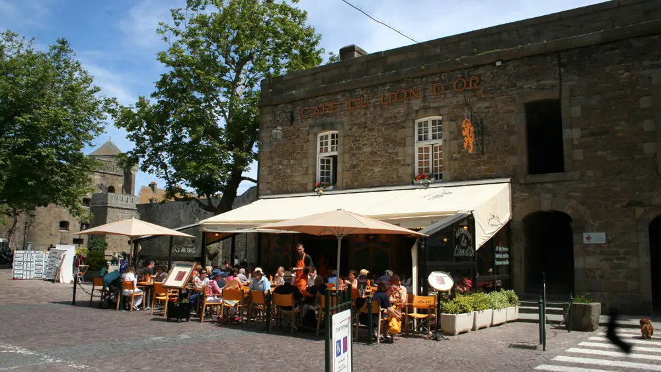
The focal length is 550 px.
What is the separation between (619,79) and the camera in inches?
478

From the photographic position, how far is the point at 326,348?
3.95 m

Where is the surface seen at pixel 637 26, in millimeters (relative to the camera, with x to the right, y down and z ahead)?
(6694, -3473, 11891)

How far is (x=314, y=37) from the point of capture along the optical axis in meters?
23.7

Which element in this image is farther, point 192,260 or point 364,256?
point 192,260

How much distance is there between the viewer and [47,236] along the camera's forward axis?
43438mm

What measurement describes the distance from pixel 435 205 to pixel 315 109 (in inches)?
235

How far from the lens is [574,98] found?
498 inches

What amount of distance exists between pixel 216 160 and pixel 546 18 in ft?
39.7

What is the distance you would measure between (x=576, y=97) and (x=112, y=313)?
1148 centimetres

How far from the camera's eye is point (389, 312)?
29.6ft

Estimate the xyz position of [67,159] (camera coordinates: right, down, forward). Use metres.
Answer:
(-12.56, -1.26, 26.08)

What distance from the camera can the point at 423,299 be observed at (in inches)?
385

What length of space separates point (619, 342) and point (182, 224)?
27215 millimetres

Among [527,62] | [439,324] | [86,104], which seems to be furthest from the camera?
[86,104]

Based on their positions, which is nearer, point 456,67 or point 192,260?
point 456,67

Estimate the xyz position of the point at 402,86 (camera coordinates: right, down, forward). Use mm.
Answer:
(2032, -2802, 15312)

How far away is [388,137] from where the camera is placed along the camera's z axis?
15406 mm

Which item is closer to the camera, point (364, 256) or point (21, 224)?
point (364, 256)

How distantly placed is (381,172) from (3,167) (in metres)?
17.5

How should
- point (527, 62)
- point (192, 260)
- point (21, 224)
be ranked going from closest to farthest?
point (527, 62) → point (192, 260) → point (21, 224)

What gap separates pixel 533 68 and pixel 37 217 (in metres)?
41.1

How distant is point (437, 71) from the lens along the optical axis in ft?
48.0
